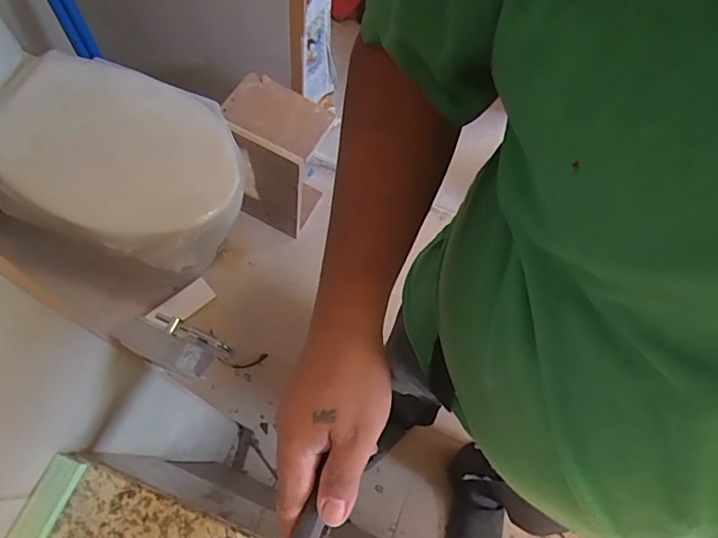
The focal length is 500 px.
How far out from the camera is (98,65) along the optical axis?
1.045 meters

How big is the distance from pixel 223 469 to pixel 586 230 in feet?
3.431

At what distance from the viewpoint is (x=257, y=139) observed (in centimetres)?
108.3

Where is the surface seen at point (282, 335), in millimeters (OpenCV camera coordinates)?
(-209, 179, 1332)

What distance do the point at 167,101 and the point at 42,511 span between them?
883 millimetres

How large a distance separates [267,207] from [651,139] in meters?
1.175

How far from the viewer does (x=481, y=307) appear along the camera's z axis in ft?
1.036

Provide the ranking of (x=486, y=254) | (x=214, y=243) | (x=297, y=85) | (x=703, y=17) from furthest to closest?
(x=297, y=85) > (x=214, y=243) > (x=486, y=254) > (x=703, y=17)

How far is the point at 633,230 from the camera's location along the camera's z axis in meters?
0.194

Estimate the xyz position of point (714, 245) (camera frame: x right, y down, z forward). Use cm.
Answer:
(12.0, -0.8, 17.5)

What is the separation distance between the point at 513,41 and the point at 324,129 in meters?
0.932

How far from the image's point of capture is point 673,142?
0.172 metres

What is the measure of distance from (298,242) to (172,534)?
1.089 meters

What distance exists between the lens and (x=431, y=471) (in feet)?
4.044

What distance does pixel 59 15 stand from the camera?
101.0 centimetres

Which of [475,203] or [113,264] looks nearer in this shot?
[475,203]

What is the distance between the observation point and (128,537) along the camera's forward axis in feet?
1.190

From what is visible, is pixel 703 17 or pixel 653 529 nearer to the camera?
pixel 703 17

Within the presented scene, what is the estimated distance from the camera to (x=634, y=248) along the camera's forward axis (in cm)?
19.7

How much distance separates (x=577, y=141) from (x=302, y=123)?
38.59 inches

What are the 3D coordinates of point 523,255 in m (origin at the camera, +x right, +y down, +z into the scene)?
(0.091, -0.008, 0.280)

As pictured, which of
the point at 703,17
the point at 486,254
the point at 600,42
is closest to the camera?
the point at 703,17

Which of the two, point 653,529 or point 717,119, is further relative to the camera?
point 653,529
